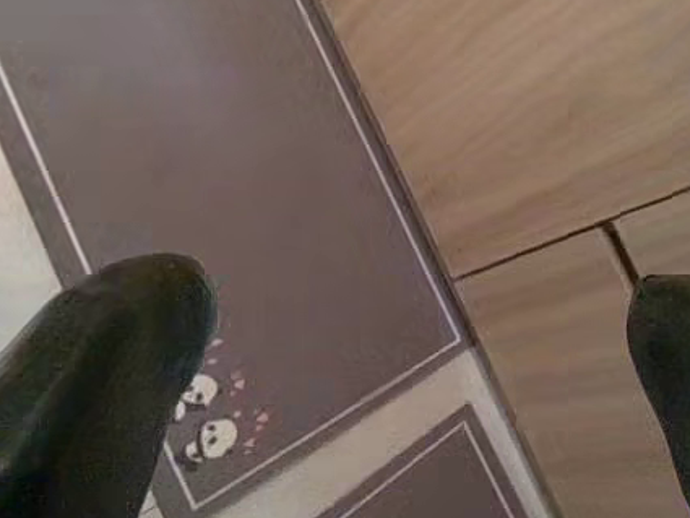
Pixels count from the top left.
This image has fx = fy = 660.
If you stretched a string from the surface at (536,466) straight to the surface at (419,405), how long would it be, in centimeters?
approx 16.6 centimeters
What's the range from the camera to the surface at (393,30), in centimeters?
The depth is 75.9 centimeters.
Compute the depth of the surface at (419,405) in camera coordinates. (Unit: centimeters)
Its depth is about 82.8 centimeters.
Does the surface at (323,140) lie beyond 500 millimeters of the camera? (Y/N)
Y
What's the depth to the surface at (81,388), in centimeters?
6.5 centimeters or so.
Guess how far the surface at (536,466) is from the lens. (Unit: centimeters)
It's roughly 82.7 centimeters from the lens.
